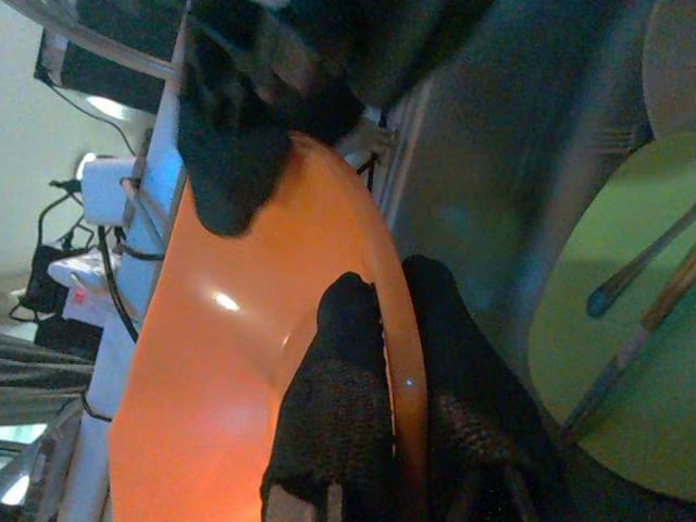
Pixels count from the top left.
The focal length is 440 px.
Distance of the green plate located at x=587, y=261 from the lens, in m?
The camera is 0.36 m from the green plate located at x=587, y=261.
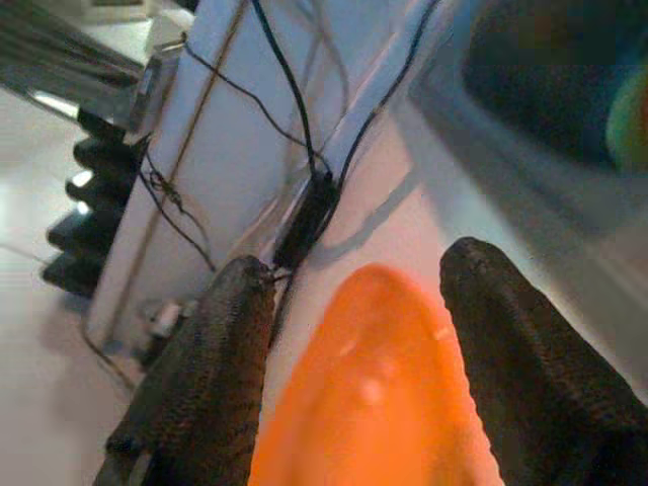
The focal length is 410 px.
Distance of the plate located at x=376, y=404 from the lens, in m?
The camera is 0.21 m from the plate located at x=376, y=404.
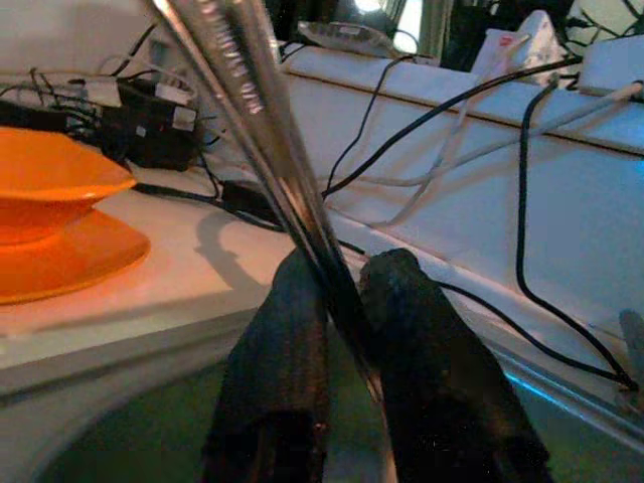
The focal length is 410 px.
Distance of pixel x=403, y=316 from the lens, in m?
The camera is 0.07 m from pixel x=403, y=316.
